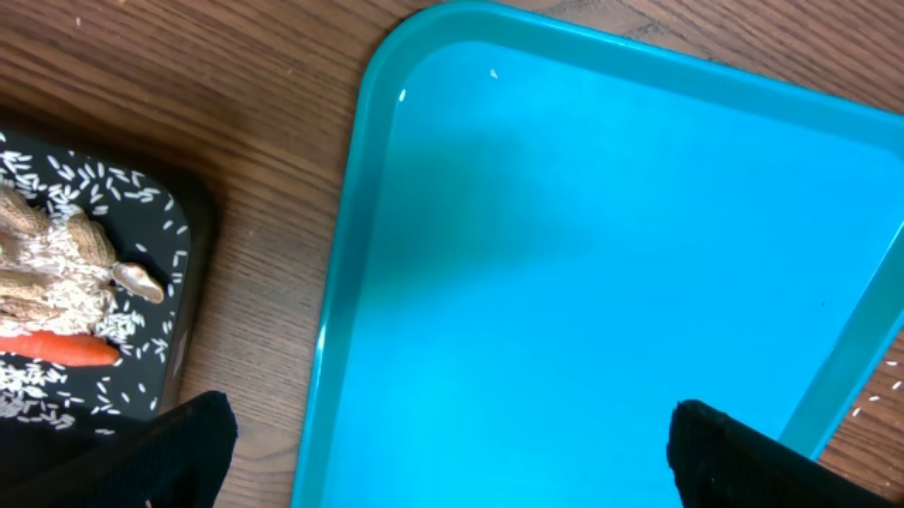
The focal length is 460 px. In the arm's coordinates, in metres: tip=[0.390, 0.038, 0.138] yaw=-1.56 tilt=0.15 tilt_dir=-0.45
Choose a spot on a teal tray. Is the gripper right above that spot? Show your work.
Teal tray: pixel (616, 247)
Where the gripper would land: (433, 232)
Offset right in the image ≈ 0.095 m
Offset up in the image ≈ -0.008 m
Image right, in the arm's axes = (cos(yaw), sin(yaw)) = (cos(-1.56), sin(-1.56)) = (0.011, -1.000)
Image up, in the arm's axes = (-sin(yaw), cos(yaw)) = (1.000, 0.011)
Move = offset right · image right + offset up · image up = 0.095 · (0.011, -1.000) + (-0.008) · (1.000, 0.011) = (-0.007, -0.095) m
New position = tip + move = (0.390, 0.038) + (-0.007, -0.095) = (0.383, -0.057) m
Distance to move = √((-0.007)² + (-0.095)²) = 0.095 m
Lined up (within 0.02 m)? 0.095 ≥ 0.02, so no
